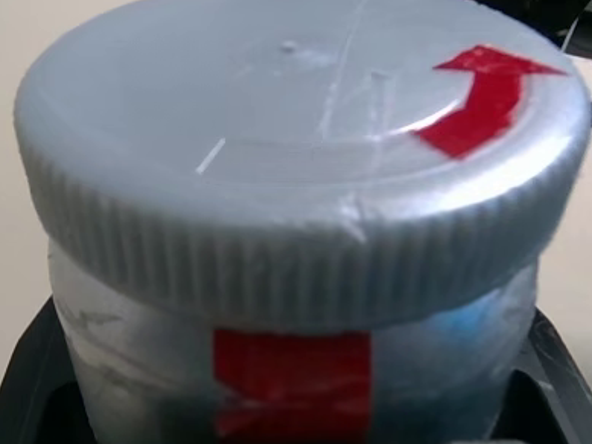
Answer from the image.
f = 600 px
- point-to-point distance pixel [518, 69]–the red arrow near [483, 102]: 10 mm
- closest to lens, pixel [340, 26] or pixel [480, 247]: pixel [480, 247]
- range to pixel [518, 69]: 71 mm
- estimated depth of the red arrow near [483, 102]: 65 mm
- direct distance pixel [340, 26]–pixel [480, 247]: 37 mm
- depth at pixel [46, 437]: 73 mm
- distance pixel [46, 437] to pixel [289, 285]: 43 mm
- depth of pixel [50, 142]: 58 mm
